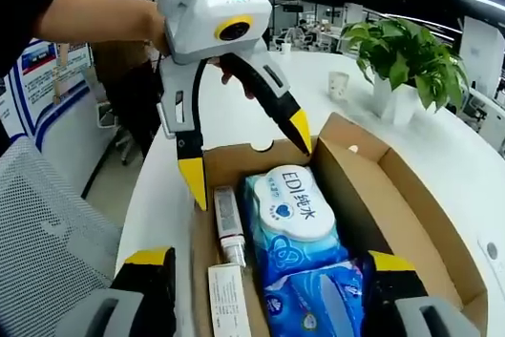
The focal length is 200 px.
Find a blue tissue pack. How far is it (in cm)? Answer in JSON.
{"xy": [289, 218], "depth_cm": 19.1}
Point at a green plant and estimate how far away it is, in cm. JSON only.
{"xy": [402, 52], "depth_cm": 35.5}
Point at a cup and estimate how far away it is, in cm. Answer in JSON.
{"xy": [338, 79], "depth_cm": 58.0}
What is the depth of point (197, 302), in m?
0.108
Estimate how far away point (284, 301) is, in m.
0.149
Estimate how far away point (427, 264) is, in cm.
15.9
